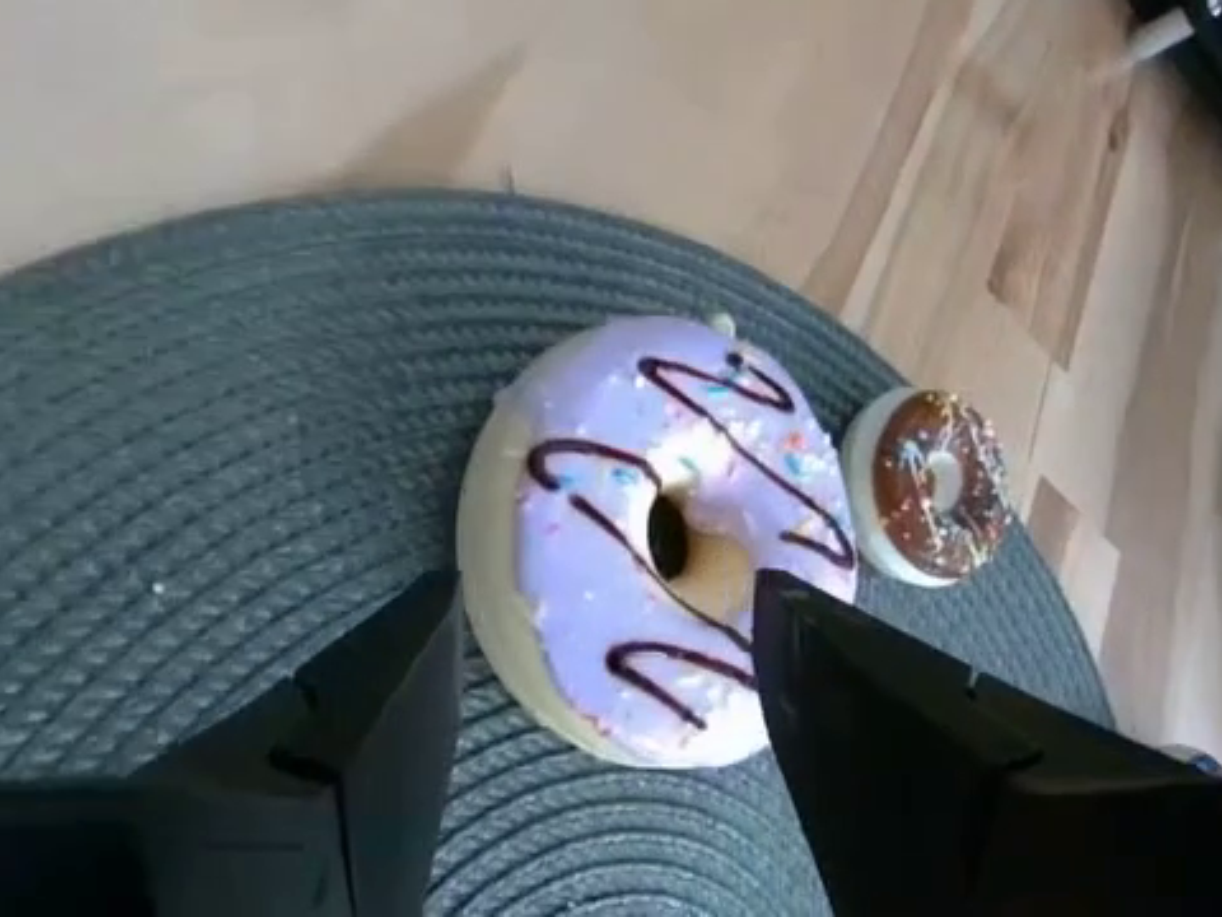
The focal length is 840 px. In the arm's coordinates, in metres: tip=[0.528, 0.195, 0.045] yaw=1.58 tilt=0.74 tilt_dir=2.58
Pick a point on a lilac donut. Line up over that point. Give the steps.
Lilac donut: pixel (658, 533)
Where the gripper would land: (538, 617)
Offset right in the picture ≈ 0.025 m
Offset up in the picture ≈ 0.015 m
Picture right, in the arm's axes = (cos(yaw), sin(yaw)) = (cos(1.58), sin(1.58)) = (-0.009, 1.000)
Picture up, in the arm's axes = (-sin(yaw), cos(yaw)) = (-1.000, -0.009)
Move = offset right · picture right + offset up · picture up = 0.025 · (-0.009, 1.000) + 0.015 · (-1.000, -0.009) = (-0.015, 0.025) m
New position = tip + move = (0.528, 0.195) + (-0.015, 0.025) = (0.513, 0.220) m
Distance to move = √((-0.015)² + 0.025²) = 0.029 m
Lined up before moving (within 0.02 m)? 0.029 ≥ 0.02, so no
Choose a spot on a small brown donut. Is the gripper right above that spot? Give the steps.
Small brown donut: pixel (943, 480)
Where the gripper would land: (538, 617)
Offset right in the picture ≈ 0.110 m
Offset up in the picture ≈ 0.035 m
Picture right, in the arm's axes = (cos(yaw), sin(yaw)) = (cos(1.58), sin(1.58)) = (-0.009, 1.000)
Picture up, in the arm's axes = (-sin(yaw), cos(yaw)) = (-1.000, -0.009)
Move = offset right · picture right + offset up · picture up = 0.110 · (-0.009, 1.000) + 0.035 · (-1.000, -0.009) = (-0.036, 0.110) m
New position = tip + move = (0.528, 0.195) + (-0.036, 0.110) = (0.492, 0.305) m
Distance to move = √((-0.036)² + 0.110²) = 0.116 m
Lined up (within 0.02 m)? 0.116 ≥ 0.02, so no
